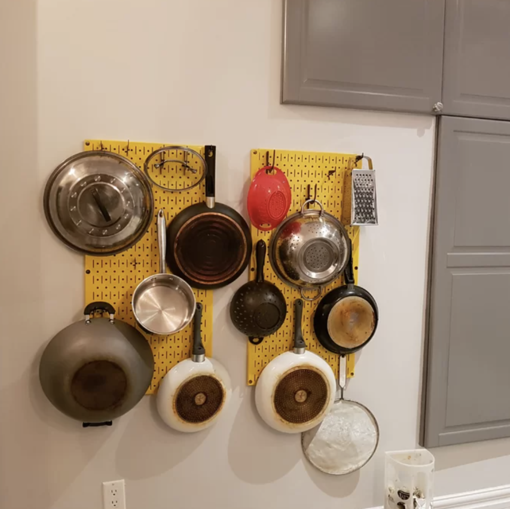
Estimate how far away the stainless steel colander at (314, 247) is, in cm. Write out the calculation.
Opposite edges: (339, 220), (280, 279)
Real size ≈ 28.2 cm
Size in pixels = √((339 − 280)² + (279 − 220)²) = 83 px
Focal length ≈ 470 px
Distance from the camera = focal length × real size / size in pixels = 470 × 28.2 / 83 = 159.7 cm
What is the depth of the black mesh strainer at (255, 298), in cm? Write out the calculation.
Opposite edges: (262, 240), (253, 343)
Real size ≈ 34.9 cm
Size in pixels = √((262 − 253)² + (343 − 240)²) = 103 px
Distance from the camera = focal length × real size / size in pixels = 470 × 34.9 / 103 = 159.3 cm
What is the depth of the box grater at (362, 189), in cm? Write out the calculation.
Opposite edges: (363, 154), (363, 225)
Real size ≈ 24.3 cm
Size in pixels = 225 − 154 = 71 px
Distance from the camera = focal length × real size / size in pixels = 470 × 24.3 / 71 = 160.9 cm
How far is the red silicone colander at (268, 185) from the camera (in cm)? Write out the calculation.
Opposite edges: (274, 150), (273, 228)
Real size ≈ 25.3 cm
Size in pixels = √((274 − 273)² + (228 − 150)²) = 78 px
Distance from the camera = focal length × real size / size in pixels = 470 × 25.3 / 78 = 152.4 cm
